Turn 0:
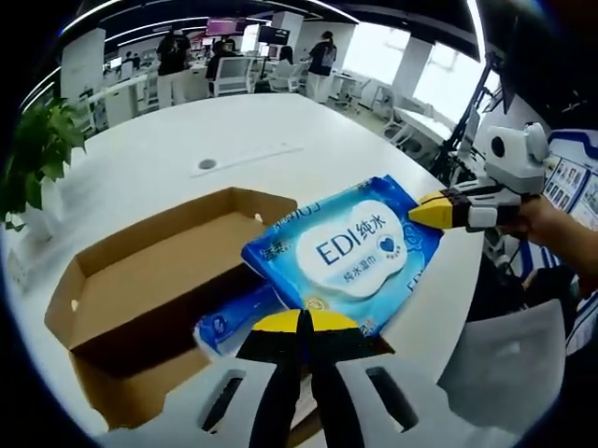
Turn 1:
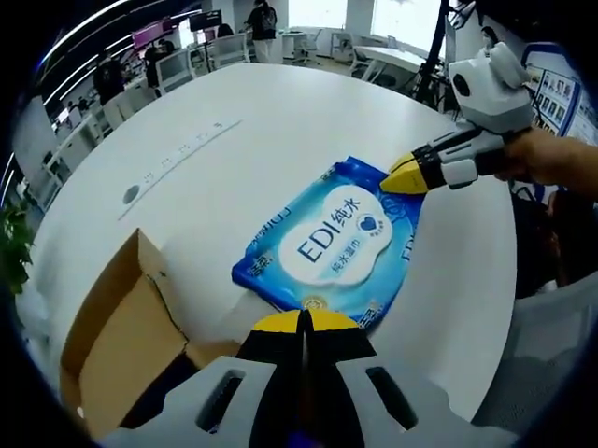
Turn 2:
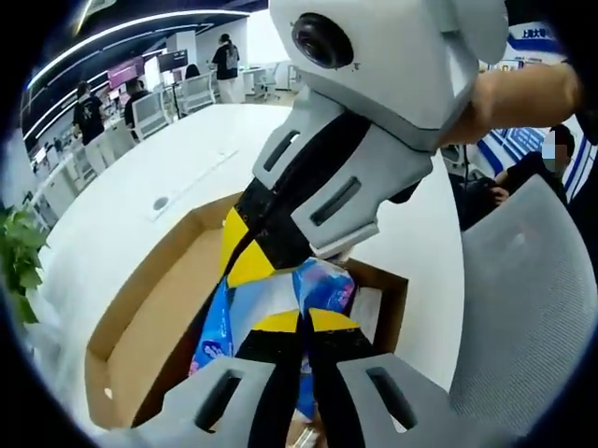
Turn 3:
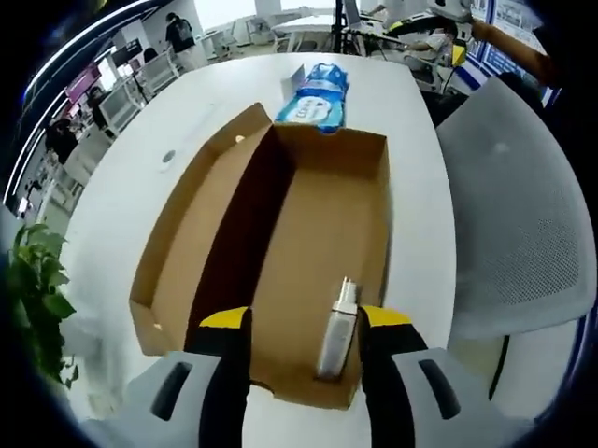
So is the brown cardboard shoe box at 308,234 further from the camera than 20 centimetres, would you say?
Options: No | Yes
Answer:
Yes
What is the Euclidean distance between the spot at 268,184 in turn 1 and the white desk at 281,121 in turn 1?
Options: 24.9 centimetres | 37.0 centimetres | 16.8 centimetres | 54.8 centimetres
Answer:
16.8 centimetres
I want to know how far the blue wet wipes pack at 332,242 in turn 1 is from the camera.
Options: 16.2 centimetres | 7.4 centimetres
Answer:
16.2 centimetres
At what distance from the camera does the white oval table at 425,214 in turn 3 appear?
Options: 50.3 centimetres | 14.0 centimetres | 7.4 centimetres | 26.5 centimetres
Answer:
26.5 centimetres
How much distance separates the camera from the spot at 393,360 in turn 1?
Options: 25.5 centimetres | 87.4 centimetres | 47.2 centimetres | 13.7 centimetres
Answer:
13.7 centimetres
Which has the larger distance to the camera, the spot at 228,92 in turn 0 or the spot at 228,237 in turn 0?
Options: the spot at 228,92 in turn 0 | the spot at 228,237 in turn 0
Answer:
the spot at 228,92 in turn 0
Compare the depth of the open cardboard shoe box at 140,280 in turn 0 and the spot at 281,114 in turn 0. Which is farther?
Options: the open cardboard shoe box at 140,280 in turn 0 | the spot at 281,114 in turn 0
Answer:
the spot at 281,114 in turn 0
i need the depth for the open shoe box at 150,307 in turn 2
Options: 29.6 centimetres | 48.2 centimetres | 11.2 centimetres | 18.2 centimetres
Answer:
18.2 centimetres
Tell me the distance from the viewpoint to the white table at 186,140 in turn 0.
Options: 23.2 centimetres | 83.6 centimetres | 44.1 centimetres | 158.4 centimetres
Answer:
44.1 centimetres
